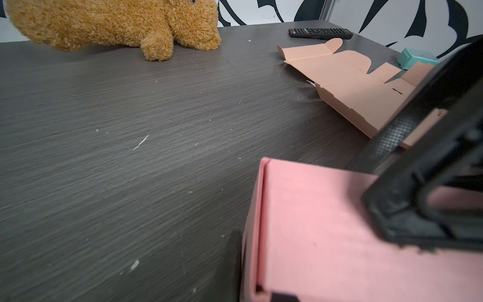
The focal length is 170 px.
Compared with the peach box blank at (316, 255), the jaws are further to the left in the image.
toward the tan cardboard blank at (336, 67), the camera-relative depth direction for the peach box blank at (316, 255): farther
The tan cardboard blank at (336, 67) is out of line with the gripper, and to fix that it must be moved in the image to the left.
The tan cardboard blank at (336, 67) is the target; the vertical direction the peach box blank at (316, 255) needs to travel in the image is up.
